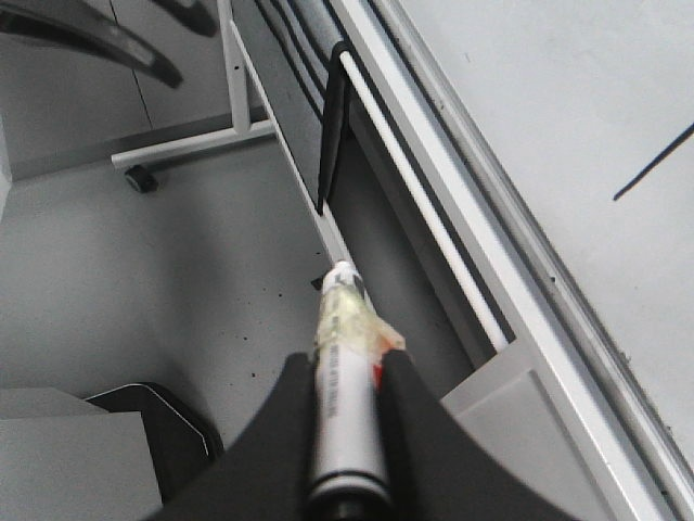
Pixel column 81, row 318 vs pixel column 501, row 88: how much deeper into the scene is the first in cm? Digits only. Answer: 80.3
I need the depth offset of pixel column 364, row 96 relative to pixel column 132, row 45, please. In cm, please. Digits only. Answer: 29.7
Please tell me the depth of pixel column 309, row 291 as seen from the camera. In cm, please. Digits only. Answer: 116.3
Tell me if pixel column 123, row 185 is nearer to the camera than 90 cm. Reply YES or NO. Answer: NO
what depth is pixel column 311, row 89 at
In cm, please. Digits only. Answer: 57.6
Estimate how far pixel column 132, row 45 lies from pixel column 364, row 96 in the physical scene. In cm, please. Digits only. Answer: 31.5
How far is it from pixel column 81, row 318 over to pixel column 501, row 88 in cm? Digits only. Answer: 103.8
